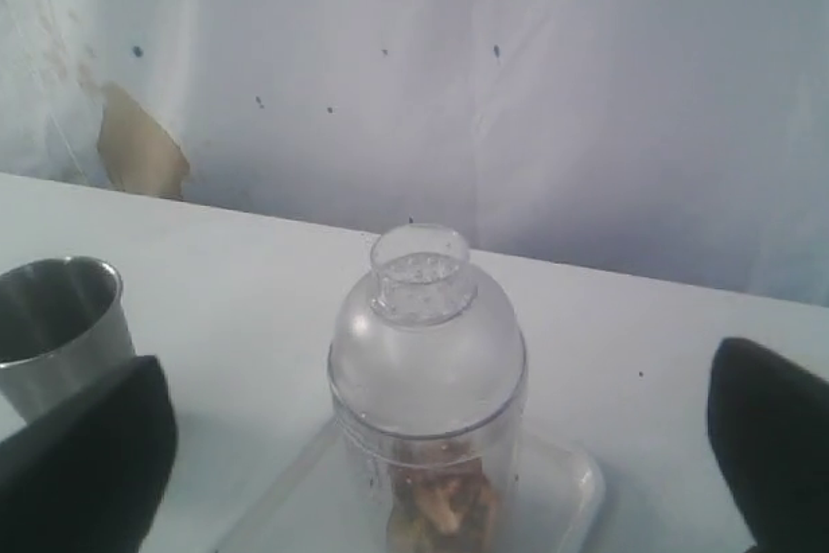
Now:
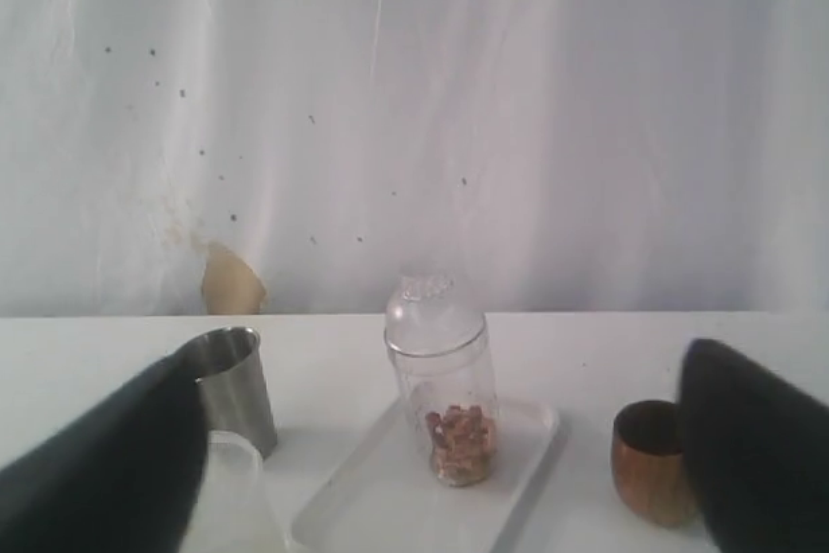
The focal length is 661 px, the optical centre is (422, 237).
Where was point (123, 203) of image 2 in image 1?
out of view
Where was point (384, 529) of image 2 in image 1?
out of view
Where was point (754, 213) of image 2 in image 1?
out of view
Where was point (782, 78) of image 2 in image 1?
out of view
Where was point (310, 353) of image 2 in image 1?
[242, 276]
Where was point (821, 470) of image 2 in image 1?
on the gripper
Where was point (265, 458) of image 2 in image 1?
hidden
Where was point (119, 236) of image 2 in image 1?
out of view
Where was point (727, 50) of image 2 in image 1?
out of view
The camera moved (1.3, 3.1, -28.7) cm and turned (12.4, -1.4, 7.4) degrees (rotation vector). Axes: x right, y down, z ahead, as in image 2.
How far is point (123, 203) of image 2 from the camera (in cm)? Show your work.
Match in image 1: out of view, so can't triangulate
Depth ≈ 94.9 cm
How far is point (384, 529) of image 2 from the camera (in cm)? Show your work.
Match in image 1: out of view, so can't triangulate
Depth ≈ 57.5 cm
